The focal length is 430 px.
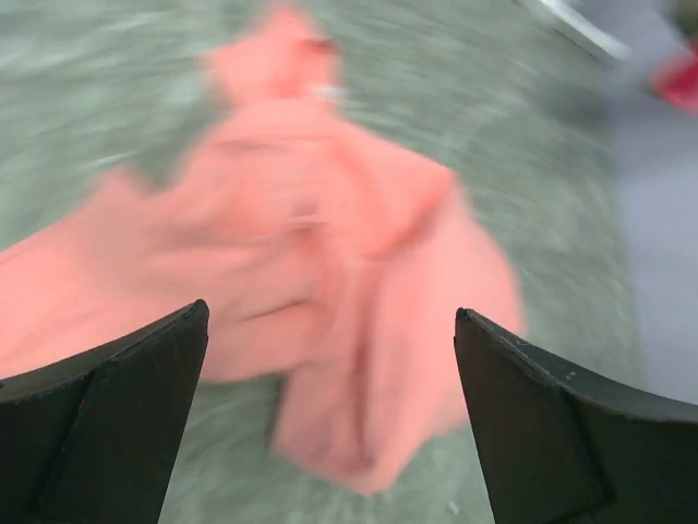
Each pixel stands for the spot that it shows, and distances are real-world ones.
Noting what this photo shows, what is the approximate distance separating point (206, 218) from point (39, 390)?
0.19 meters

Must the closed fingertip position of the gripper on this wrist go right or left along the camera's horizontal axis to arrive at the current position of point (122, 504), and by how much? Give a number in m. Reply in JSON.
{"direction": "left", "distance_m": 0.045}

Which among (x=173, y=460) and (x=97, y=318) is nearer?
(x=173, y=460)

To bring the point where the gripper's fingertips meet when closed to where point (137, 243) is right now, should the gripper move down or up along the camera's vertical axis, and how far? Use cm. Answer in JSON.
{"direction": "up", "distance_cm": 2.9}

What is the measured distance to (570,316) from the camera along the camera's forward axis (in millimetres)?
539

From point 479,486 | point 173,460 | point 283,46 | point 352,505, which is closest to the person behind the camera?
point 173,460

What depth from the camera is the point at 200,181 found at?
257mm

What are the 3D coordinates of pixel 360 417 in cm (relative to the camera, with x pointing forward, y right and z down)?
(27.9, 0.9, 10.0)

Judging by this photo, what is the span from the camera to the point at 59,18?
260mm

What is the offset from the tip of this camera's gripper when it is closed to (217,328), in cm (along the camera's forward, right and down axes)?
(10.0, -7.0, 1.9)

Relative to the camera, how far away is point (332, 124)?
0.34 metres

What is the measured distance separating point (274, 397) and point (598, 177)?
589 millimetres

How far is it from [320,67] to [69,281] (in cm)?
24.0

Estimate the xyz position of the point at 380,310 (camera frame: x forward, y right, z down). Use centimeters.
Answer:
(29.7, 2.3, 3.2)

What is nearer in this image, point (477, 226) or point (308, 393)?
point (308, 393)

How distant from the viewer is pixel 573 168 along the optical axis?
0.60 metres

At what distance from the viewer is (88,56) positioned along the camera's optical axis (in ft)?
0.87

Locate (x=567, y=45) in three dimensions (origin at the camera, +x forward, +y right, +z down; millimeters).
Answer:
(639, 334, -332)

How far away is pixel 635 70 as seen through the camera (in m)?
0.67

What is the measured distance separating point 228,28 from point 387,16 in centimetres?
18.0

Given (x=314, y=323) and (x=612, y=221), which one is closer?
(x=314, y=323)

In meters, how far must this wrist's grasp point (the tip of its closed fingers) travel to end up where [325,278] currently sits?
0.14

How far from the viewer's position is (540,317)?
502mm

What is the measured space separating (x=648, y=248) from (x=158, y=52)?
0.70m

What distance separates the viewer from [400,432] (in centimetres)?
27.2

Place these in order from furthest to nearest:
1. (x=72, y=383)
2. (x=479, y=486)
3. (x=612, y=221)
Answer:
(x=612, y=221) → (x=479, y=486) → (x=72, y=383)

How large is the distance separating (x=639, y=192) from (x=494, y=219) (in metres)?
0.35
